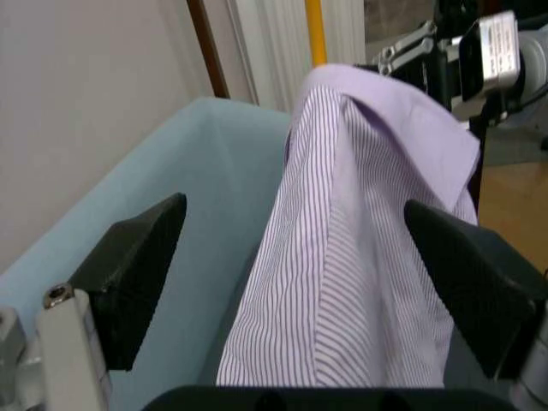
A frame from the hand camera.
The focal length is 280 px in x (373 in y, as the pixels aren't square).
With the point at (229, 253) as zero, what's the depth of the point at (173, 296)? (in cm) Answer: -20.0 cm
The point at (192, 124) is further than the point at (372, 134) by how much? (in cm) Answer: 56.6 cm
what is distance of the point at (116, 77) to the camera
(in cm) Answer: 67.4 cm
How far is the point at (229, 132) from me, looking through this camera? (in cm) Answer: 76.9 cm
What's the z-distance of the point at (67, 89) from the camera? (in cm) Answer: 57.8 cm
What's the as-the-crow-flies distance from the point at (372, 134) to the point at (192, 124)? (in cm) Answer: 64.3 cm
